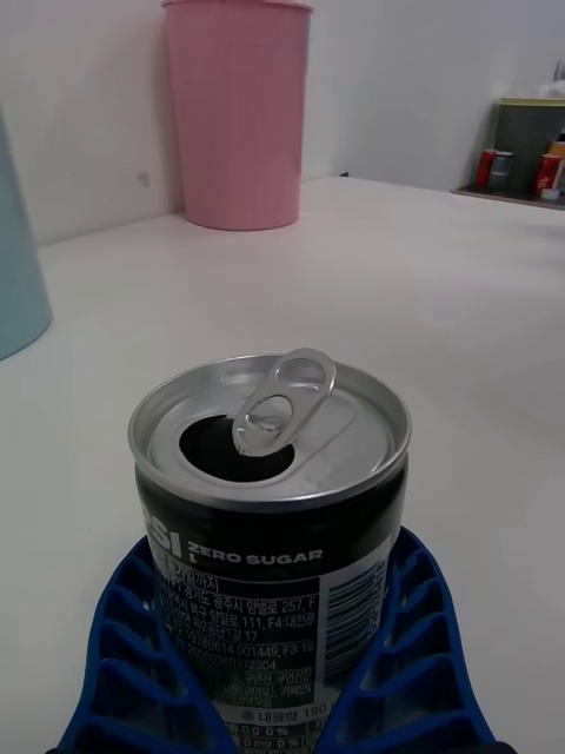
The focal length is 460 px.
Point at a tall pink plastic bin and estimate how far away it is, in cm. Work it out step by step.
Pixel: (240, 111)
Opposite edges: (172, 115), (303, 115)
Size in the image = 303 - 172 = 131 px
Actual size ≈ 15.4 cm
Depth = focal length × actual size / size in the image = 460 × 15.4 / 131 = 54.1 cm
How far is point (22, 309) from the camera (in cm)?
31.0
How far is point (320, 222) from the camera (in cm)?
60.5
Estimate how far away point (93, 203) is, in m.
0.540
